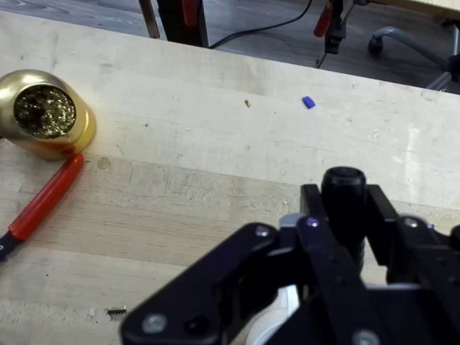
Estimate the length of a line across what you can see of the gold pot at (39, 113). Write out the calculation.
Real size ≈ 6.5 cm
Edges: (22, 147), (61, 80)
Apparent size = √((61 − 22)² + (147 − 80)²) = 78 px
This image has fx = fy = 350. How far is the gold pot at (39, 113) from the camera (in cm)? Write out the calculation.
Depth = focal length × real size / apparent size = 350 × 6.5 / 78 = 29.2 cm
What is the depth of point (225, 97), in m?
0.369
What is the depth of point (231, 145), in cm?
35.7
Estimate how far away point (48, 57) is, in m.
0.356
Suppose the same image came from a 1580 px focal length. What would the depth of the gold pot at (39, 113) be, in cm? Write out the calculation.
Depth = focal length × real size / apparent size = 1580 × 6.5 / 78 = 131.7 cm
